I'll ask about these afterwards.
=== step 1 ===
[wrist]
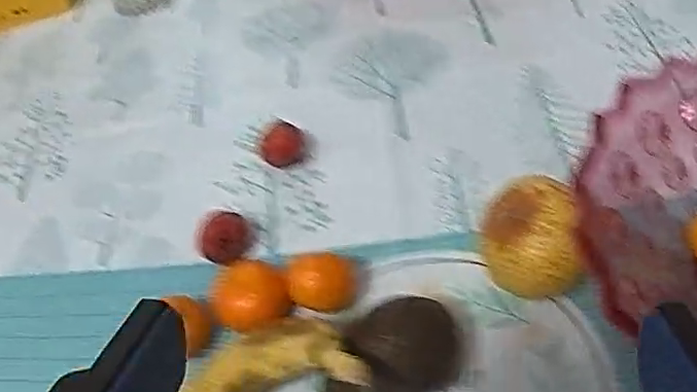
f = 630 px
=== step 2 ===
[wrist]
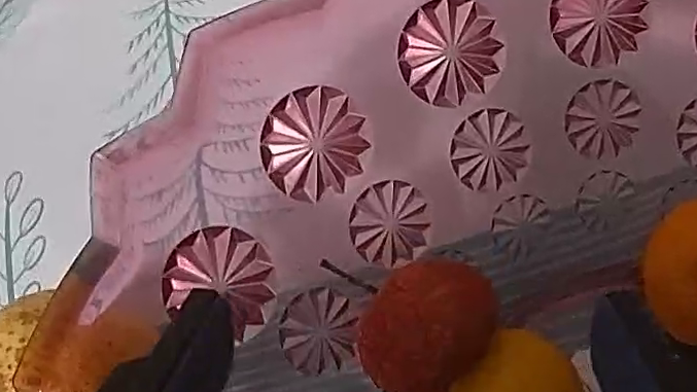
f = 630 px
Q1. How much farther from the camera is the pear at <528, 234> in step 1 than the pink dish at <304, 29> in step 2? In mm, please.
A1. 187

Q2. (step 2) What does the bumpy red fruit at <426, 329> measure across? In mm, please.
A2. 29

